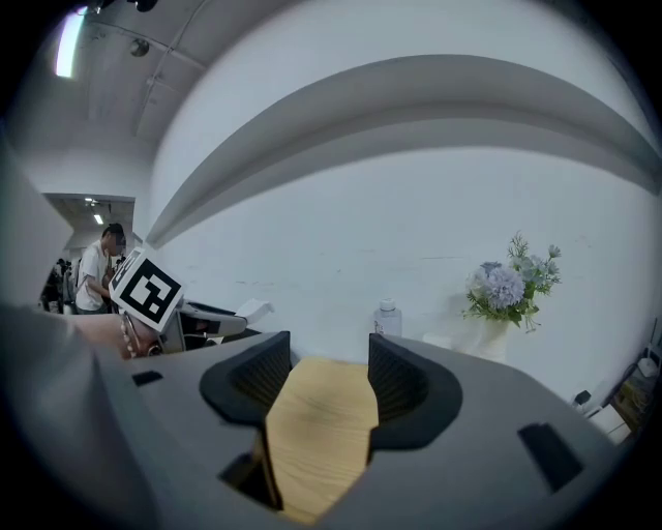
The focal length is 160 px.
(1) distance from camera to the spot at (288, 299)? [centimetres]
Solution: 51.8 cm
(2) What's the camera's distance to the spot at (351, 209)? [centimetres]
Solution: 40.9 cm
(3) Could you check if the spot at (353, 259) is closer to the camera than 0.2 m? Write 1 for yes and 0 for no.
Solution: 0
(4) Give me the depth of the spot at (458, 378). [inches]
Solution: 1.5 in
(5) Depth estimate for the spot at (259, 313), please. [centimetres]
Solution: 25.1 cm
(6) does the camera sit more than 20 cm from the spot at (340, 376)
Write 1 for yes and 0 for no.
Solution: 1
